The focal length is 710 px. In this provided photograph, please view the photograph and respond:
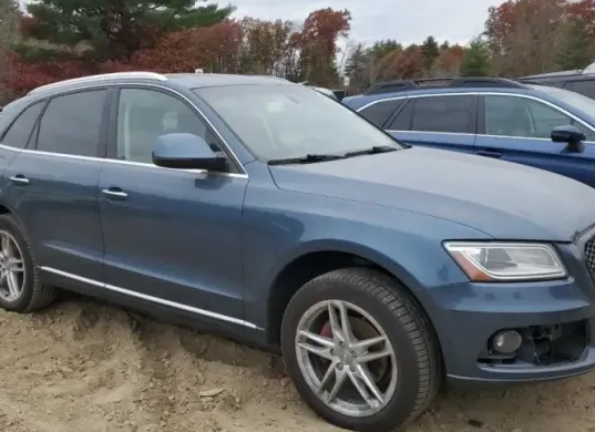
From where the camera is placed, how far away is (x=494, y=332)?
296 centimetres

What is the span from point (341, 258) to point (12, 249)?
2.83 m

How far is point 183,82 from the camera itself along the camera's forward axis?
4199 millimetres

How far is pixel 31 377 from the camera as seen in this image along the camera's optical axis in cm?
409

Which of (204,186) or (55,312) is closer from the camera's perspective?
(204,186)

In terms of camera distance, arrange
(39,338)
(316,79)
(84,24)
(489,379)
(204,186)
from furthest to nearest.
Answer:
1. (316,79)
2. (84,24)
3. (39,338)
4. (204,186)
5. (489,379)

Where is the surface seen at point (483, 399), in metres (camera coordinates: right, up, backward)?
(0.96, -0.95, -3.69)

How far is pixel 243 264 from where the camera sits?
11.8 feet

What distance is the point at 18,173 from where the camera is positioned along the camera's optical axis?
16.1 ft

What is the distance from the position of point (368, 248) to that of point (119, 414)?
156 cm

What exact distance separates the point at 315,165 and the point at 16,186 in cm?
239

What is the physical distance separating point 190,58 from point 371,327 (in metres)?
30.3

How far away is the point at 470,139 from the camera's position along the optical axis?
23.0 ft

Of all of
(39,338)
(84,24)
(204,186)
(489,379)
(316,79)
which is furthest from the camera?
(316,79)

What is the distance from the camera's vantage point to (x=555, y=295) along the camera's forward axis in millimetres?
3007

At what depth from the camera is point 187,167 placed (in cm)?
362

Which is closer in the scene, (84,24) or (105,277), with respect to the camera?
(105,277)

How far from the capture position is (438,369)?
3.13 metres

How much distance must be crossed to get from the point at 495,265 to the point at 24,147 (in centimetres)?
351

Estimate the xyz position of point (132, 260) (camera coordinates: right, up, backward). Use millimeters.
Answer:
(-969, -263, -4143)

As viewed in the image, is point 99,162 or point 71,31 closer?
point 99,162

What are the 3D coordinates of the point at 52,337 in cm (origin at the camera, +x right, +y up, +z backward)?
(-164, -81, -471)

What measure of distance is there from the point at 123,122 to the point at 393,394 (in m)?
2.36
